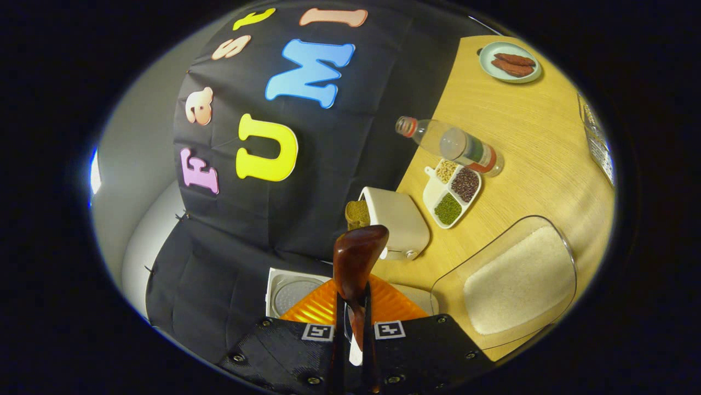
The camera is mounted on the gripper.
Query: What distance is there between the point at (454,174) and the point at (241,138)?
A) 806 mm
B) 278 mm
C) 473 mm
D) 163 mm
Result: A
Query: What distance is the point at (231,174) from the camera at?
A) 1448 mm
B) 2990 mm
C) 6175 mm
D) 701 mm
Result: D
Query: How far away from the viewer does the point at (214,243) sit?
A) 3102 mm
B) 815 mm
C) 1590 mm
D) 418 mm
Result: B
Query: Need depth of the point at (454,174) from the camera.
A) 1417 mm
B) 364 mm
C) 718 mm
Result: B
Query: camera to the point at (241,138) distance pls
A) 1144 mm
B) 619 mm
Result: B
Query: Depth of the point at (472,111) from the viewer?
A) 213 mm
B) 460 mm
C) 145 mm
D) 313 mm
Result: D
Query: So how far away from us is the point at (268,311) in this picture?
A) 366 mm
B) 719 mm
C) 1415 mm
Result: A
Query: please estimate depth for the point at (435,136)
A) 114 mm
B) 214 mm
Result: B
